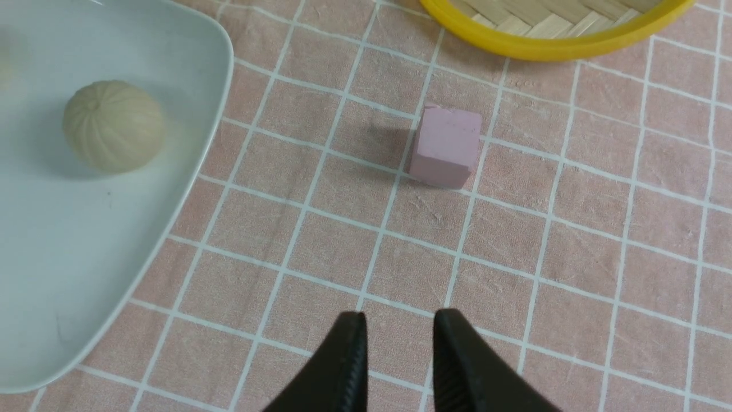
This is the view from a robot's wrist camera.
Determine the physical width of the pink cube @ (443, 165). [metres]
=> 0.036 m.
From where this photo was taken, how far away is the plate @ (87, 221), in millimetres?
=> 292 mm.
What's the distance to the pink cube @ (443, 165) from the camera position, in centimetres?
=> 29.4 cm.
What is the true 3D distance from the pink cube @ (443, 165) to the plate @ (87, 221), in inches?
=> 8.0 in.
